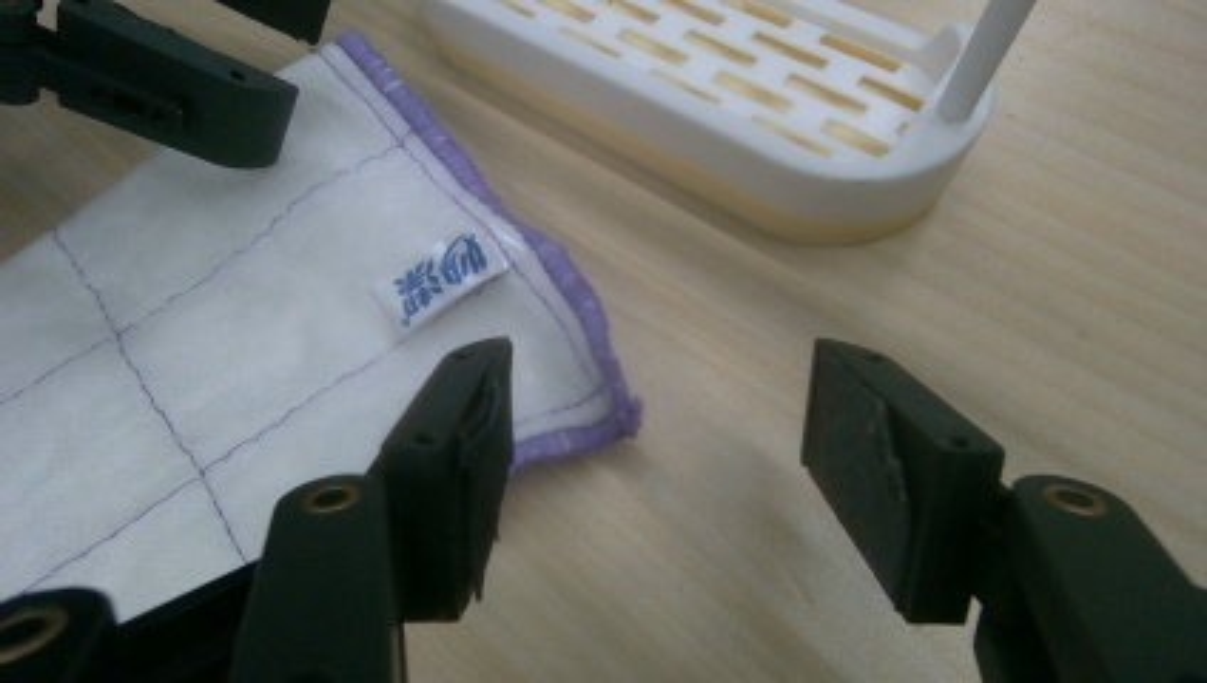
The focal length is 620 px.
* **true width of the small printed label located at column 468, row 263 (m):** 0.012
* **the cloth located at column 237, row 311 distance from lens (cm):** 15.1
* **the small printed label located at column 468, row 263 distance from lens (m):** 0.133
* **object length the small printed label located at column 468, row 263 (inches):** 1.1
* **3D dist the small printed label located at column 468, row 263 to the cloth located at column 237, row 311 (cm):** 6.3
